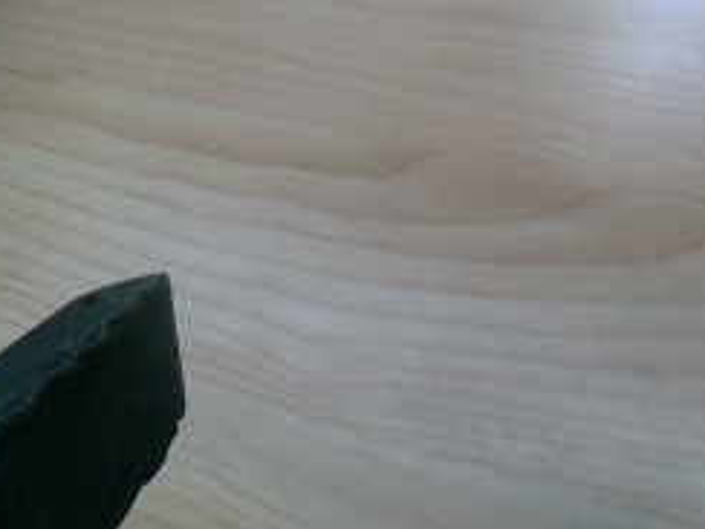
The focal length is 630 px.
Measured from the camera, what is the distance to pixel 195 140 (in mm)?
204

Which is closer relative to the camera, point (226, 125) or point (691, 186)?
point (691, 186)

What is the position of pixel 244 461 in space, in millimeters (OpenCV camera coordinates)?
(-24, 46, 151)

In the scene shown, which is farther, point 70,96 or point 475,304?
point 70,96

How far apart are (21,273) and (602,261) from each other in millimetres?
161

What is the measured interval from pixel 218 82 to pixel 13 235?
0.255 ft

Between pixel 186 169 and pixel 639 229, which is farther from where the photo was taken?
pixel 186 169

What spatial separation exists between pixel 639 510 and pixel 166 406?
102 millimetres

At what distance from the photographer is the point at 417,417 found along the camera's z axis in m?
0.15

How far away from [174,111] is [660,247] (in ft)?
0.51

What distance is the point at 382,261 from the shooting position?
0.17m

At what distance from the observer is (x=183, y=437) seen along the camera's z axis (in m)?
0.16

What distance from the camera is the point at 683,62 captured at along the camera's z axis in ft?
0.62

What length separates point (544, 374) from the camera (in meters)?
0.15

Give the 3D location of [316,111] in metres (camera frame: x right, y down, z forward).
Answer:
(-0.011, -0.049, 0.203)

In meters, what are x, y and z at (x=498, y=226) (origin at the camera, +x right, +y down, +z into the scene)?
(0.041, -0.010, 0.171)

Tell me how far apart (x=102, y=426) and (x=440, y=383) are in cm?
9.2

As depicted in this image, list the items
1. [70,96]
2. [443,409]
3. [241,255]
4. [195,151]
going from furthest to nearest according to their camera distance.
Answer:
[70,96]
[195,151]
[241,255]
[443,409]

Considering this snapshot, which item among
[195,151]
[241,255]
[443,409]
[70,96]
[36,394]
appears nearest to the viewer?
[36,394]

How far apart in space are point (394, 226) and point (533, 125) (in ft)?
0.18

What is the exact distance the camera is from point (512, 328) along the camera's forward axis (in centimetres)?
15.5

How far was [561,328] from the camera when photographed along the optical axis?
153 millimetres

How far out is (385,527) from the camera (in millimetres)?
138
